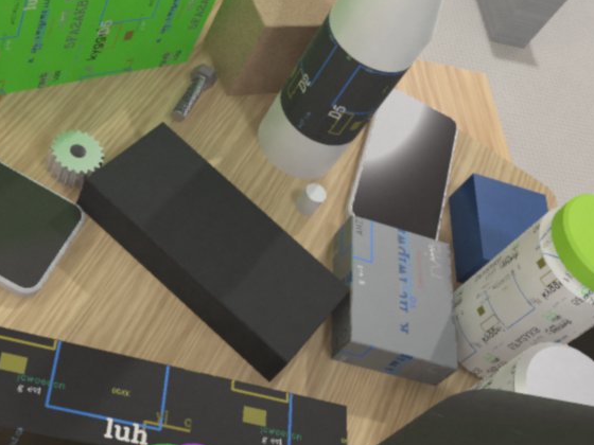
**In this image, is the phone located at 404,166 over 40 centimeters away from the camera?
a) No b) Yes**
b

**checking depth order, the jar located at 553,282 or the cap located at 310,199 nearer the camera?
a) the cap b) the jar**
b

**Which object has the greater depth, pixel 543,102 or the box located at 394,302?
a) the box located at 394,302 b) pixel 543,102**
b

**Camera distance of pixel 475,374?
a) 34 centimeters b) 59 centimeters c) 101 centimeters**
b

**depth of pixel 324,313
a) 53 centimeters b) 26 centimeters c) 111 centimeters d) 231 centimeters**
a

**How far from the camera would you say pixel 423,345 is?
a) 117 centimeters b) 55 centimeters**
b

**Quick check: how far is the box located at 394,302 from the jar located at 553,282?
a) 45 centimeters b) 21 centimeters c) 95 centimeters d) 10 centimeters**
d

